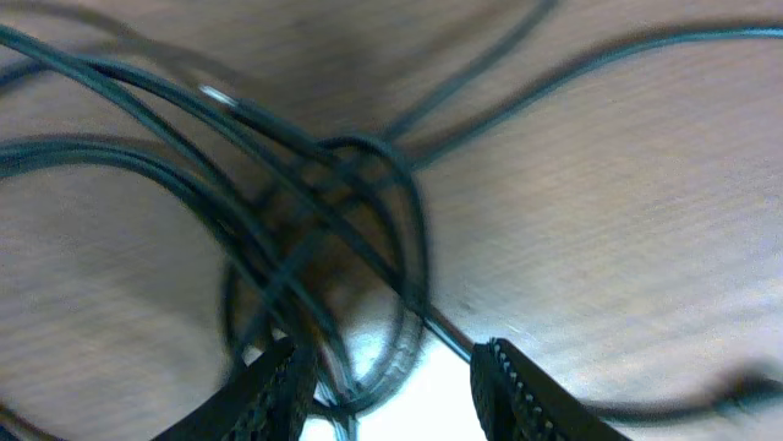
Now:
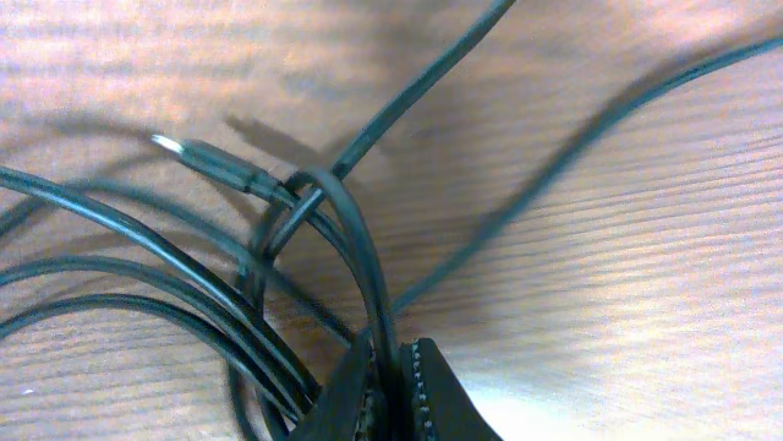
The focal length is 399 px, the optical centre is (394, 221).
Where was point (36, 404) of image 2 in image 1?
out of view
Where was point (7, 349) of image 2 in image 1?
out of view
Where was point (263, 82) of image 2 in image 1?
out of view
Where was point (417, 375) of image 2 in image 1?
on the gripper
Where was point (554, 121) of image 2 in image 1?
out of view
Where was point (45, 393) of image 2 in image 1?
out of view
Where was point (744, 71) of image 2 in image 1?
out of view
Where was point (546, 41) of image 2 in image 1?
out of view
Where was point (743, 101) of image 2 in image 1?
out of view
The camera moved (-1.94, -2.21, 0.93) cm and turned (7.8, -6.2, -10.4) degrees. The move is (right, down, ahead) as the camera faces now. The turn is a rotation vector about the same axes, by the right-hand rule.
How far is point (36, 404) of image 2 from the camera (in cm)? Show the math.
Match in image 1: out of view, so can't triangulate
Estimated depth ≈ 12.6 cm
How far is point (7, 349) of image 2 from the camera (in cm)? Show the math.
Match in image 1: out of view, so can't triangulate
Estimated depth ≈ 12.7 cm
